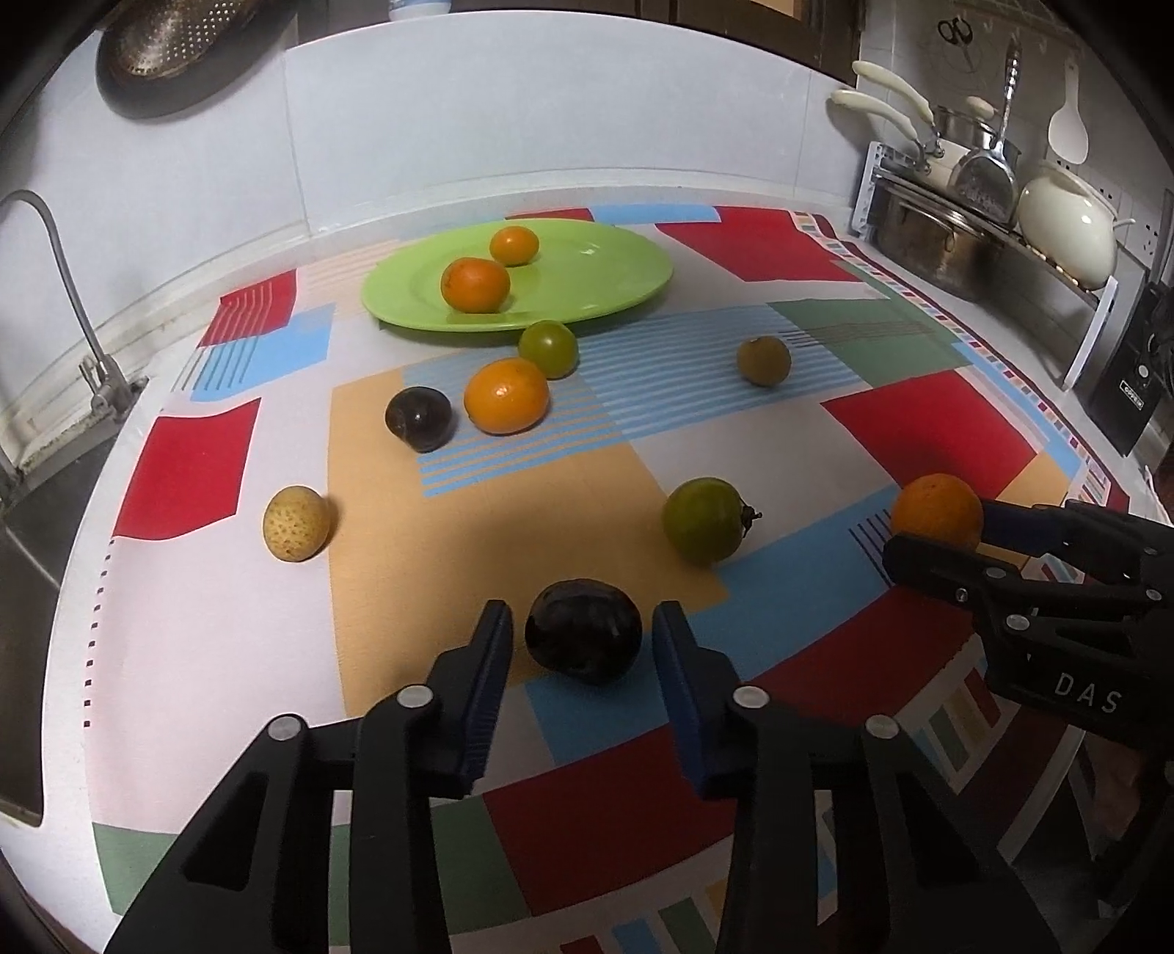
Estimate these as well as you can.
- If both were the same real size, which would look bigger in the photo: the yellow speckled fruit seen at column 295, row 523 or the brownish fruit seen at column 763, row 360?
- the yellow speckled fruit
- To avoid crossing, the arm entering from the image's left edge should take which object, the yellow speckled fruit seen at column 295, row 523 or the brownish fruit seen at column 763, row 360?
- the yellow speckled fruit
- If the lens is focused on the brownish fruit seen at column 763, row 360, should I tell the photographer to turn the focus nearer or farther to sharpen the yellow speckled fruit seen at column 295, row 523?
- nearer
